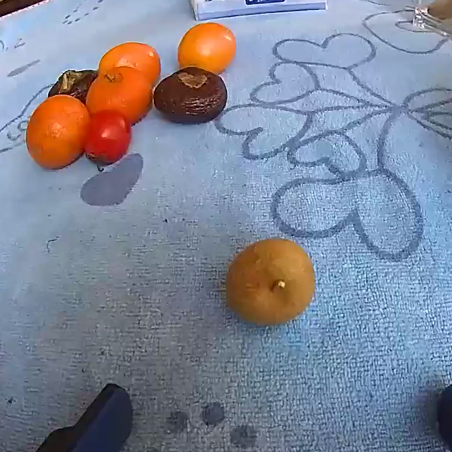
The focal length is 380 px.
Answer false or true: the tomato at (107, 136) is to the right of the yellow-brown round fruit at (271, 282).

False.

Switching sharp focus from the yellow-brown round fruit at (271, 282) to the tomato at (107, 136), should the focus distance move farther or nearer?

Farther.

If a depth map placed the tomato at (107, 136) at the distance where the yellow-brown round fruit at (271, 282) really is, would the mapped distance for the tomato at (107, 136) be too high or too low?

Too low.

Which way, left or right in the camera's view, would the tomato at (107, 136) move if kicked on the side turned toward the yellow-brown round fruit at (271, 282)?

Left.

